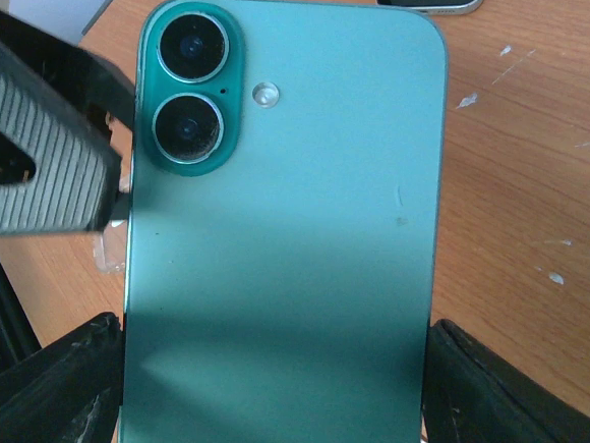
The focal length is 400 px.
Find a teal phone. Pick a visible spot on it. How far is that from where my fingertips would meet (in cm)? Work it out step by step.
Where the fingertips would meet: at (275, 332), depth: about 9.6 cm
Teal phone: at (288, 134), depth: about 8.8 cm
Forward = object depth - fingertip depth = 8.8 - 9.6 = -0.8 cm
Right of the fingertips: about 0.3 cm
Down from the fingertips: about -4.6 cm
Distance = sqrt(forward^2 + right^2 + down^2) = sqrt((-0.8)^2 + 0.3^2 + (-4.6)^2) = 4.7 cm
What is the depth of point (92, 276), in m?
0.319
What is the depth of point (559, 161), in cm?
20.3
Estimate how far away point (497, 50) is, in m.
0.239
